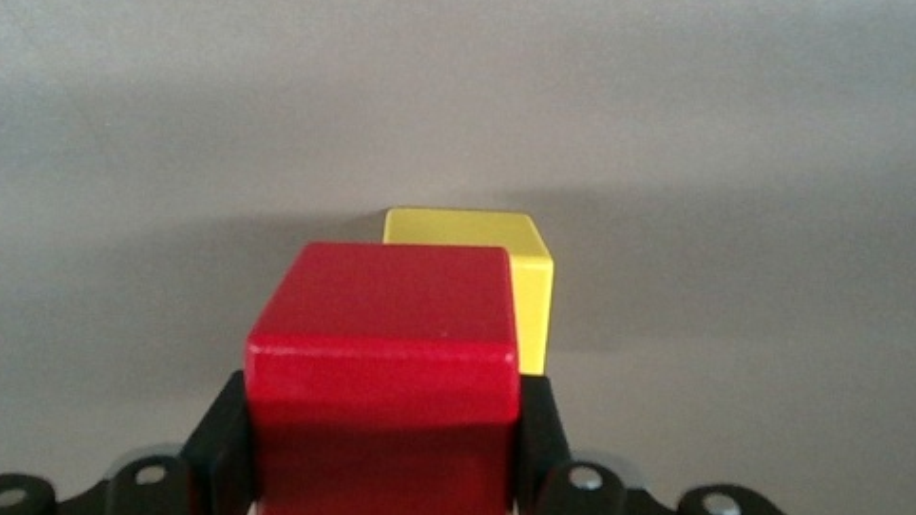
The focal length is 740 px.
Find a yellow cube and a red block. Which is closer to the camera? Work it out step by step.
Yellow cube: pixel (411, 223), depth: about 24.8 cm
Red block: pixel (381, 369), depth: about 13.4 cm
Depths: 13.4 < 24.8
Answer: red block
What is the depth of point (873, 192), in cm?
26.2
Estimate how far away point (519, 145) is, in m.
0.26
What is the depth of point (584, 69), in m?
0.25
